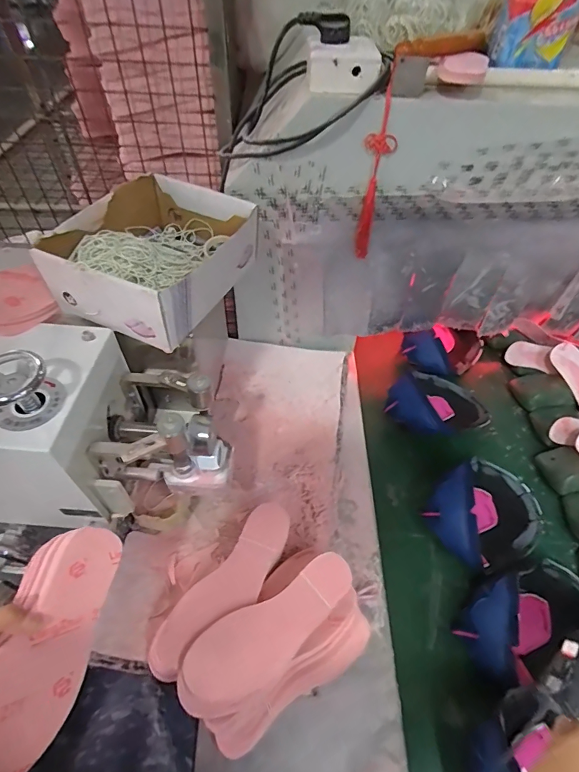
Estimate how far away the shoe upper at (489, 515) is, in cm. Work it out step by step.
Edge pixels: (445, 476), (525, 556)
True size ≈ 17.6 cm
Size in pixels = √((525 − 445)² + (556 − 476)²) = 113 px
Focal length ≈ 410 px
Distance = focal length × true size ÷ size in pixels = 410 × 17.6 ÷ 113 = 63.9 cm
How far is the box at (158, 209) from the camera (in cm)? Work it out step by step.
Edge pixels: (58, 226), (228, 293)
True size ≈ 23.6 cm
Size in pixels = √((228 − 58)² + (293 − 226)²) = 183 px
Distance = focal length × true size ÷ size in pixels = 410 × 23.6 ÷ 183 = 52.9 cm
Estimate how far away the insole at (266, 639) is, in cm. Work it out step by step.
Edge pixels: (183, 689), (352, 579)
True size ≈ 22.3 cm
Size in pixels = √((352 − 183)² + (689 − 579)²) = 202 px
Distance = focal length × true size ÷ size in pixels = 410 × 22.3 ÷ 202 = 45.3 cm
